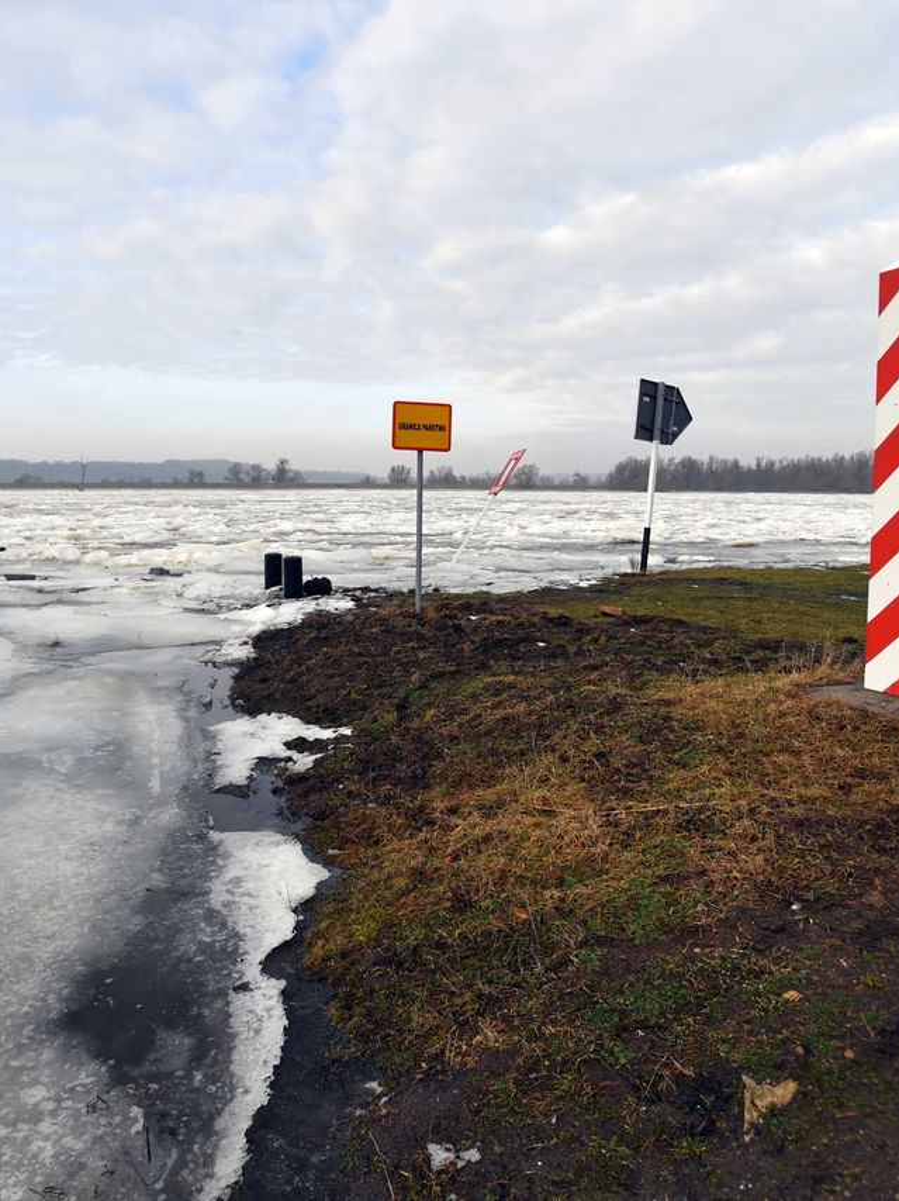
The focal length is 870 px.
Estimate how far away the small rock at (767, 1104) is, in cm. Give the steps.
Edges: (746, 1075), (746, 1141)
Real size: about 17.0 cm
Apparent size = 1141 - 1075 = 66 px
Distance = focal length * real size / apparent size = 870 * 17.0 / 66 = 224.1 cm
